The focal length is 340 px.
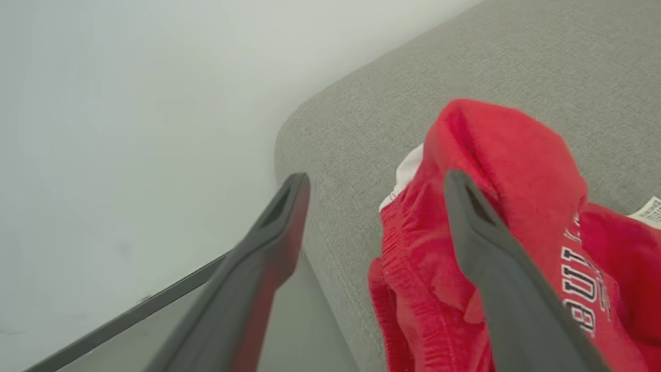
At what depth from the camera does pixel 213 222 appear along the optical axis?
0.715 meters

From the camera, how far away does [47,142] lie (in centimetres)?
44.6

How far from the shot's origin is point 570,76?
1.061 feet

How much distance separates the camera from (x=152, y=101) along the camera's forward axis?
0.466 m

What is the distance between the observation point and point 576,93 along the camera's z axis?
0.316 metres

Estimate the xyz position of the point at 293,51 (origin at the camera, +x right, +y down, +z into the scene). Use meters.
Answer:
(-0.053, -0.197, 0.501)

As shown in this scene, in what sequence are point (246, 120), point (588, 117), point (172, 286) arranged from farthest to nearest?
point (172, 286) → point (246, 120) → point (588, 117)

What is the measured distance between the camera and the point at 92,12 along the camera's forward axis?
0.362 meters

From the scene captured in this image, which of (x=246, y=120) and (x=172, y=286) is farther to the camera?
(x=172, y=286)

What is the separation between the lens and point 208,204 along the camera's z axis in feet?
2.194

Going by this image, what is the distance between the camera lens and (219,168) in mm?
613

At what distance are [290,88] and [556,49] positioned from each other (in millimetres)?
365

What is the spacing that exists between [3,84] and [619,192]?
603 mm

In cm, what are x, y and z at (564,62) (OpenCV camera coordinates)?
(24.0, -12.6, 32.7)

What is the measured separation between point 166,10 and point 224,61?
0.093 m

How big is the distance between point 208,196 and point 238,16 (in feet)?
1.111

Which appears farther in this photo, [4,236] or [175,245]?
[175,245]

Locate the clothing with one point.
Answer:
(504, 157)
